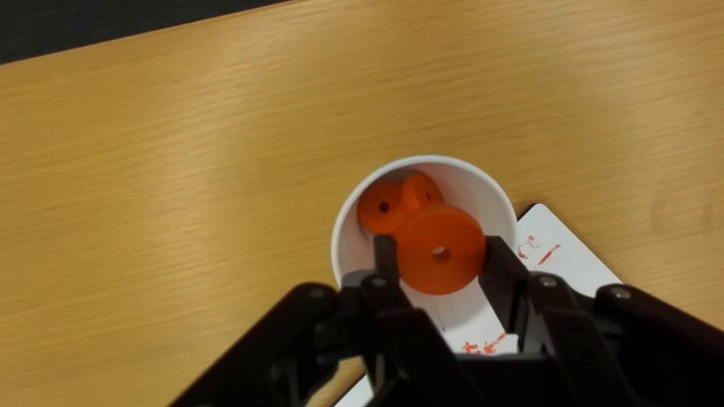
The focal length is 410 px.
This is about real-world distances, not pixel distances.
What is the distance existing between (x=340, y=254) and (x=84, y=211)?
8.58 inches

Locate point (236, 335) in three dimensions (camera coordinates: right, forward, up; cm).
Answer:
(-9.7, 31.8, -9.9)

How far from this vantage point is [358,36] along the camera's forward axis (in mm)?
285

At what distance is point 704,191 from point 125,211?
424 mm

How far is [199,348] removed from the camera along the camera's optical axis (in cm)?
31.9

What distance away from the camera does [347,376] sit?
323 millimetres

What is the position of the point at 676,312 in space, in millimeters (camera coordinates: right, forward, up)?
(84, 111, -29)

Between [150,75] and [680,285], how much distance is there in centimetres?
41.9

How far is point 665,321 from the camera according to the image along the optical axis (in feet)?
0.347

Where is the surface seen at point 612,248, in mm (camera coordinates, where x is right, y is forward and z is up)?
(186, 311, -32)

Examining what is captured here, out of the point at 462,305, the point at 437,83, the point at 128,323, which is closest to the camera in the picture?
the point at 462,305

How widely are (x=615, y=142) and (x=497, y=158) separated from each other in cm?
8.5

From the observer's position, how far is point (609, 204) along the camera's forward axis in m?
0.306

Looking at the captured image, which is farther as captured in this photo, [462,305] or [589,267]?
[589,267]

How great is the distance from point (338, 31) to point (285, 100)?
0.059 m

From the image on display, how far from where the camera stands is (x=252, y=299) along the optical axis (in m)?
0.313

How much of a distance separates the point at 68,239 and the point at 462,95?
305 mm

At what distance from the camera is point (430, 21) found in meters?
0.284

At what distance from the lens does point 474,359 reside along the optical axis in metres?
0.095

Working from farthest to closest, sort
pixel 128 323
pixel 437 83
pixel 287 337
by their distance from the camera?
1. pixel 128 323
2. pixel 437 83
3. pixel 287 337

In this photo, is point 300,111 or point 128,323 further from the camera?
point 128,323

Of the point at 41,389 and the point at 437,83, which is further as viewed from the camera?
the point at 41,389

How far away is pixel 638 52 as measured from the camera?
0.946ft
